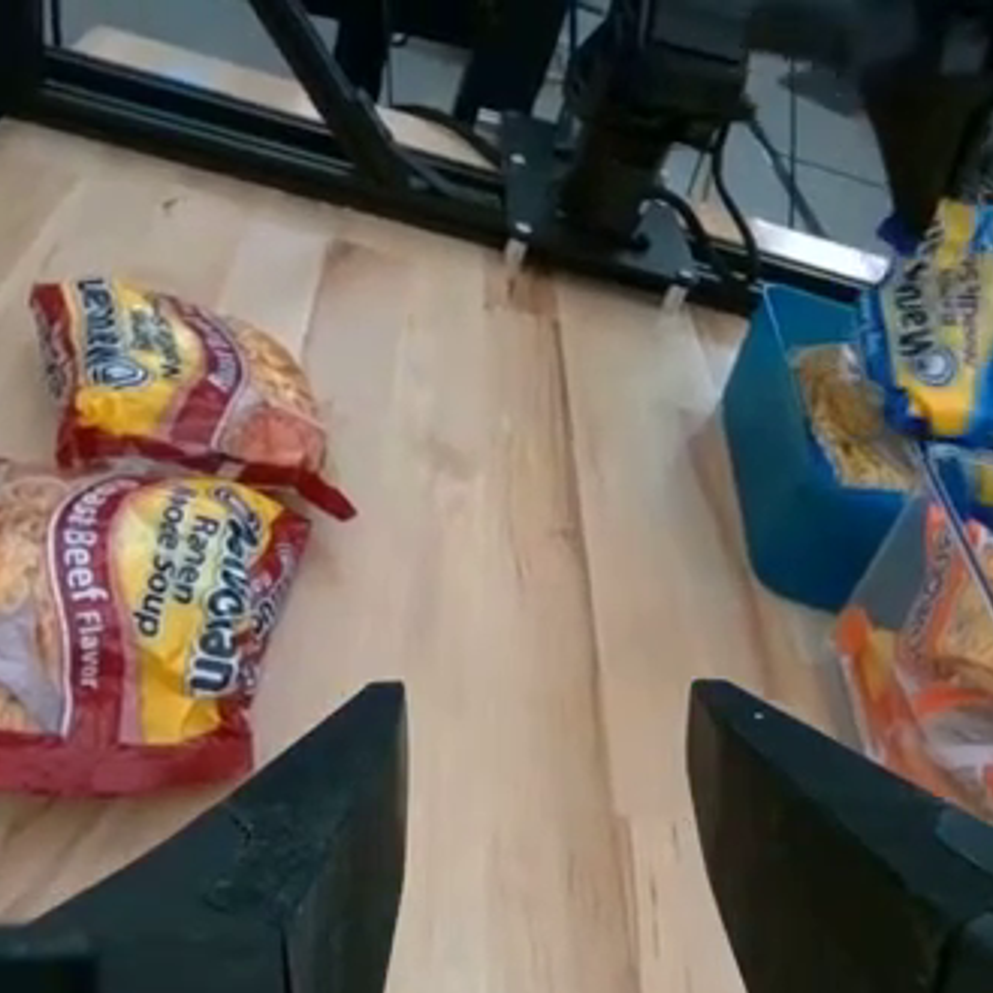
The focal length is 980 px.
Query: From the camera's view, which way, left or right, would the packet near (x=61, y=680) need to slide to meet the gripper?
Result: right
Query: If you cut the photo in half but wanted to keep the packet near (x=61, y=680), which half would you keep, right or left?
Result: left
